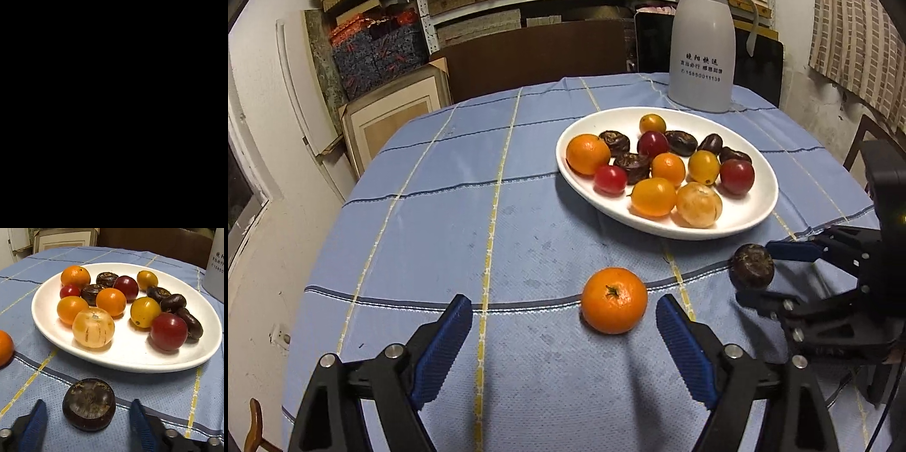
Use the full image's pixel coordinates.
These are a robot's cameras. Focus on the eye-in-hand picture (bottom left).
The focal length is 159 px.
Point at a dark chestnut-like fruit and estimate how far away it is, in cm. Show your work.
Location: (88, 404)
Endpoints: (77, 428), (101, 380)
Apparent span = sqrt((101 - 77)^2 + (428 - 380)^2) = 54 px
Physical span ≈ 4.2 cm
Depth = focal length * physical span / apparent span = 159 * 4.2 / 54 = 12.4 cm
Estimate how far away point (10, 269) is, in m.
0.419
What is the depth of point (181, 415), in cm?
11.9
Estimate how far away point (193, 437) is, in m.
0.103
